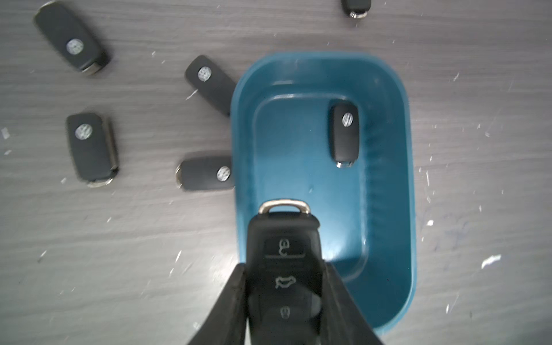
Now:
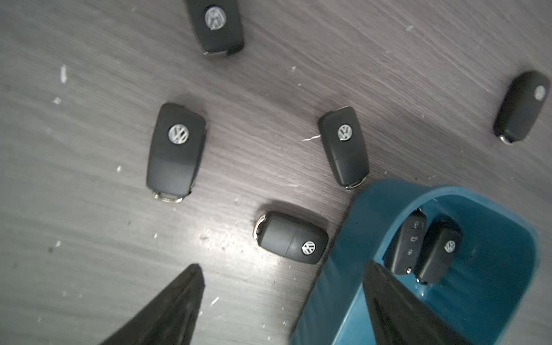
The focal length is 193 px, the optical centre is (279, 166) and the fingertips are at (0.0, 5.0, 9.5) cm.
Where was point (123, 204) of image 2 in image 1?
[76, 205]
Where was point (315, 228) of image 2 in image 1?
[223, 158]
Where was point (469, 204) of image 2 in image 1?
[312, 69]
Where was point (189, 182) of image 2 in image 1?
[108, 163]
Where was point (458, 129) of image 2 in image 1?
[313, 29]
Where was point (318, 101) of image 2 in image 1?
[182, 65]
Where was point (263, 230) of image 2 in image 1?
[181, 177]
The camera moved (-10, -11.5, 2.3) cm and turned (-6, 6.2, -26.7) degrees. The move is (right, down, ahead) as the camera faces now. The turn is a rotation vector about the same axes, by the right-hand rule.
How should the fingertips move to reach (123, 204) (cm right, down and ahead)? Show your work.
Match in image 1: (76, 205)
Lens distortion: small
With the camera's turn undone = (76, 205) rotated by (6, -6.2, 26.7) degrees = (34, 75)
Disparity in y = 75 - 204 = -129 px
Pixels from centre = 75 - 166 = -91 px
Depth = (focal length · move down - pixels from centre · move ahead) / disparity = (193 · (-11.5) - (-91) · 2.3) / (-129) = (-2219.5 - (-209.3)) / (-129) = -2010.2 / (-129) = 15.6 cm
Right of the camera ≈ -12.7 cm
Down from the camera ≈ 2.9 cm
From the fingertips = (right, down, depth) - fingertips = (-12.7, 2.9, 15.6) - (0.0, 5.0, 9.5) = (-12.7, -2.1, 6.1) cm
Between the fingers? no
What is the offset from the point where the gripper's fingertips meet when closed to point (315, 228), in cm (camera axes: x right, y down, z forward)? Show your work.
Match in image 1: (223, 158)
Lens distortion: small
With the camera's turn undone = (223, 158) rotated by (6, -6.2, 26.7) degrees = (214, 107)
Disparity in y = 107 - 228 = -121 px
Pixels from centre = 107 - 166 = -59 px
Depth = (focal length · move down - pixels from centre · move ahead) / disparity = (193 · (-11.5) - (-59) · 2.3) / (-121) = (-2219.5 - (-135.7)) / (-121) = -2083.8 / (-121) = 17.2 cm
Right of the camera ≈ 3.2 cm
Down from the camera ≈ 5.2 cm
From the fingertips = (right, down, depth) - fingertips = (3.2, 5.2, 17.2) - (0.0, 5.0, 9.5) = (3.2, 0.2, 7.7) cm
Between the fingers? no
